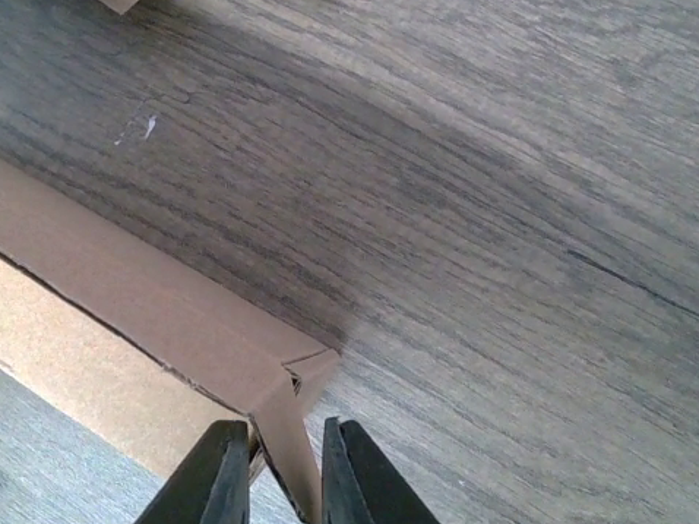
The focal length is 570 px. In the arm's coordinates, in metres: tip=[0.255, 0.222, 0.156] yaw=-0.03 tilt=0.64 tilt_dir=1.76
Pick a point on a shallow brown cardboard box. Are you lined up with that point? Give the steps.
Shallow brown cardboard box: at (250, 363)
Going straight down, the gripper lands at: (292, 444)
Offset right in the picture ≈ -0.009 m
Offset up in the picture ≈ 0.014 m
Picture right, in the arm's axes = (cos(yaw), sin(yaw)) = (cos(-0.03), sin(-0.03)) = (1.000, -0.030)
Picture up, in the arm's axes = (-sin(yaw), cos(yaw)) = (0.030, 1.000)
Move = offset right × picture right + offset up × picture up = -0.009 × (1.000, -0.030) + 0.014 × (0.030, 1.000) = (-0.009, 0.014) m
Goal = tip + move = (0.255, 0.222) + (-0.009, 0.014) = (0.246, 0.236) m
Distance to move = √((-0.009)² + 0.014²) = 0.017 m
Lined up (within 0.02 m)? 0.017 < 0.02, so yes
